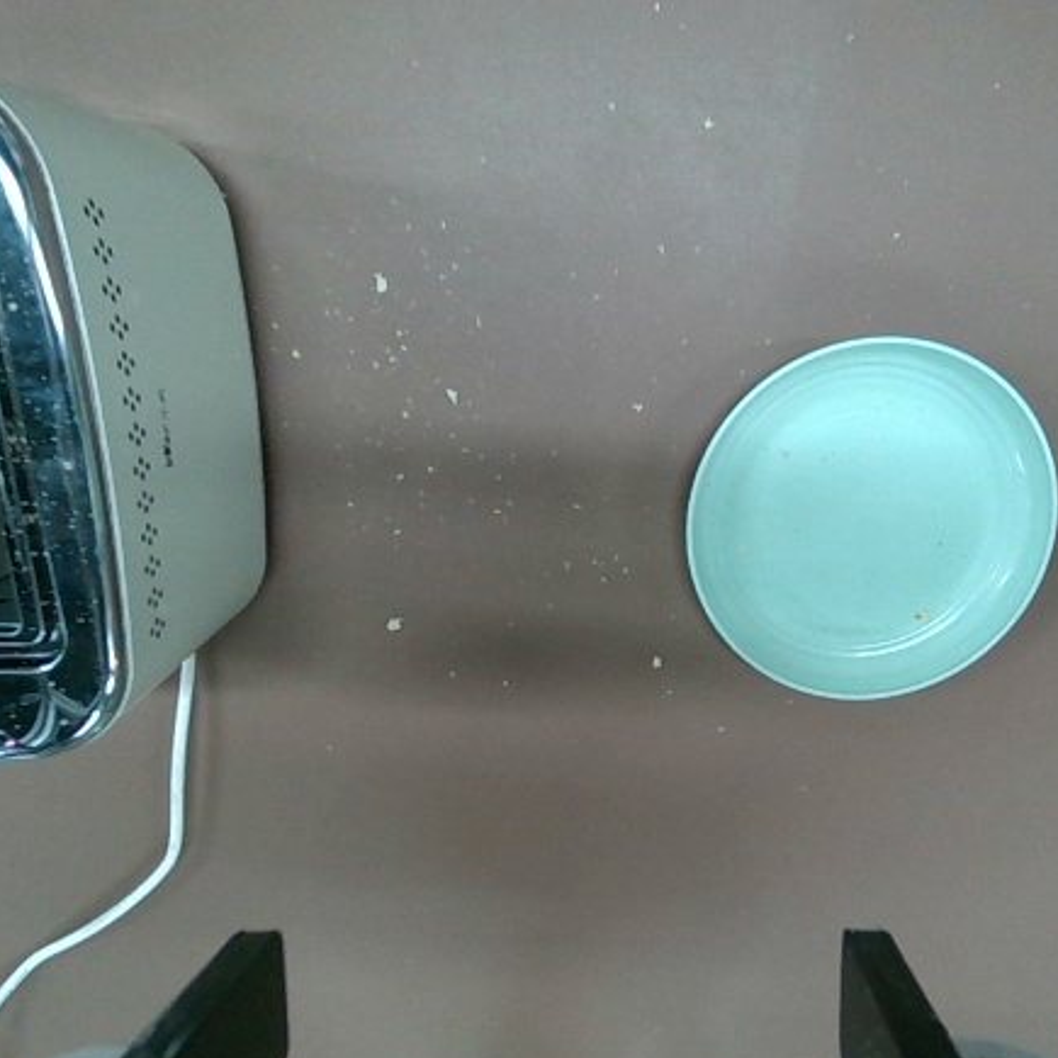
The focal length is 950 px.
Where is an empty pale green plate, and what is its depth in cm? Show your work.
Location: (871, 516)
Edges: (871, 339), (871, 699)
Size in pixels = 699 − 339 = 360 px
Actual size ≈ 20.0 cm
Distance = focal length × actual size ÷ size in pixels = 950 × 20.0 ÷ 360 = 52.8 cm
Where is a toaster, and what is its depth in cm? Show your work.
Location: (86, 439)
Edges: (53, 105), (53, 752)
Size in pixels = 752 − 105 = 647 px
Actual size ≈ 23.6 cm
Distance = focal length × actual size ÷ size in pixels = 950 × 23.6 ÷ 647 = 34.7 cm
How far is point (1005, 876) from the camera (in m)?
0.602
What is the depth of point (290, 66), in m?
0.448
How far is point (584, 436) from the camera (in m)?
0.507
